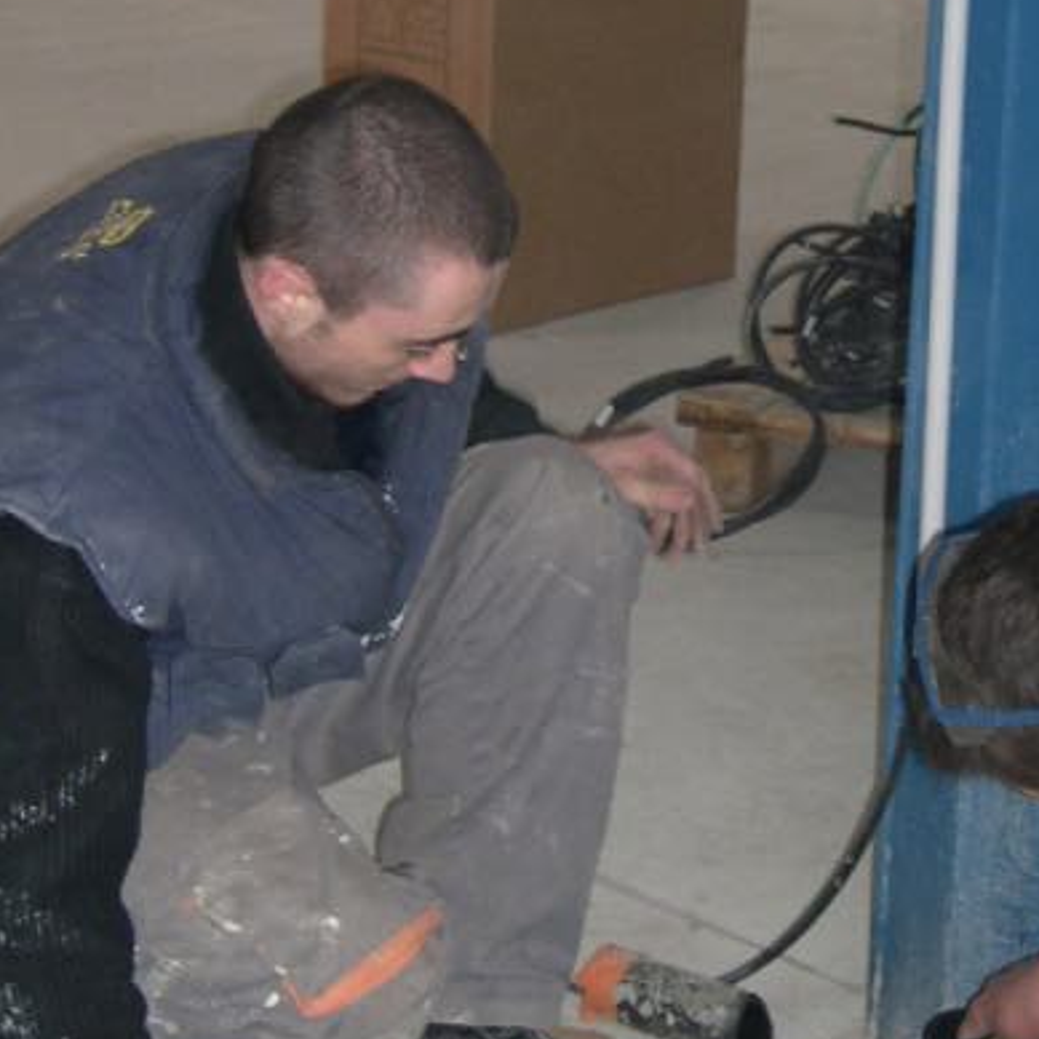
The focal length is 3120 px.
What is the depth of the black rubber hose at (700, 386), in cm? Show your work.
Edge pixels: (641, 379), (791, 509)
True size ≈ 23.7 cm
Size in the image = √((791 − 641)² + (509 − 379)²) = 198 px
Depth = focal length × true size ÷ size in the image = 3120 × 23.7 ÷ 198 = 373.5 cm
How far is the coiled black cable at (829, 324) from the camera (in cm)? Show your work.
Edge pixels: (831, 220), (831, 415)
True size ≈ 30.7 cm
Size in the image = 415 − 220 = 195 px
Depth = focal length × true size ÷ size in the image = 3120 × 30.7 ÷ 195 = 491.2 cm
